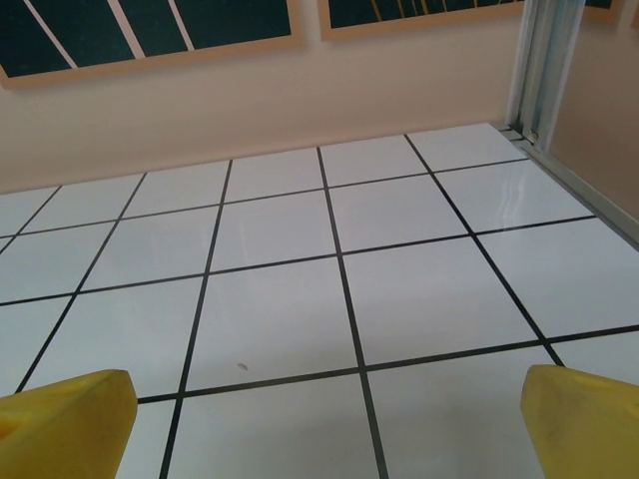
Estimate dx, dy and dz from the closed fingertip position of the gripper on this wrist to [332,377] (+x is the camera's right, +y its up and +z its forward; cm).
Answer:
(0.5, -3.7, 11.8)

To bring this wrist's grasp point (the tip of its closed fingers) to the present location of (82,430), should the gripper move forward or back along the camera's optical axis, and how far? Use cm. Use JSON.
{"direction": "back", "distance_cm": 1.8}

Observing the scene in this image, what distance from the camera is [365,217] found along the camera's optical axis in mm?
327

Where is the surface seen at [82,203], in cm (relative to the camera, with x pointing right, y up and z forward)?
(-24.8, 4.3, 41.0)

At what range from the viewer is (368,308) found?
24.6 cm

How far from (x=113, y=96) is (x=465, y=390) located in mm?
456

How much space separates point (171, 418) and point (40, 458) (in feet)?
0.498

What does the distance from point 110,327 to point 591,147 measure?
466mm

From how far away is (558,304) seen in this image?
230 millimetres

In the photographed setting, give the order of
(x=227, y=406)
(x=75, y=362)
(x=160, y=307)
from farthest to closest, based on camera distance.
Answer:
(x=160, y=307) → (x=75, y=362) → (x=227, y=406)

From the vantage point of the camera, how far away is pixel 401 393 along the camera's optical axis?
19.8 cm

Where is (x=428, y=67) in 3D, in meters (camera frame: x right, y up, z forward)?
(0.125, 0.202, 0.448)

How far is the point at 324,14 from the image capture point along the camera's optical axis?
40.9 cm

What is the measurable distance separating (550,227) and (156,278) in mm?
295

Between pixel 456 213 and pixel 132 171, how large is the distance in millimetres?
390

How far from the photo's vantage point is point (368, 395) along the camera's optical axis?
7.86 inches

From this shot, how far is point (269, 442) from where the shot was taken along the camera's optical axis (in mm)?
187

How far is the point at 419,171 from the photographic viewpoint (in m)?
0.377

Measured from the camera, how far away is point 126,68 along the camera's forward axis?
1.389ft

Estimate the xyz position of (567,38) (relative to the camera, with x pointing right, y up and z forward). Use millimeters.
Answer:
(257, 212, 403)

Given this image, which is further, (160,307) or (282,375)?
(160,307)

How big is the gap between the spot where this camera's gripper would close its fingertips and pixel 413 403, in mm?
118

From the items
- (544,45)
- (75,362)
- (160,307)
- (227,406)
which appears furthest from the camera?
(544,45)

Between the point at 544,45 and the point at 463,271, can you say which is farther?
the point at 544,45

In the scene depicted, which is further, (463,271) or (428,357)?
(463,271)

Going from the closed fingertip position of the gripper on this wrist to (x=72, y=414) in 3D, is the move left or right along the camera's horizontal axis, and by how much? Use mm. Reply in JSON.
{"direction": "left", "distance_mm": 48}

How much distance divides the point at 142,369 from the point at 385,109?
38.4cm
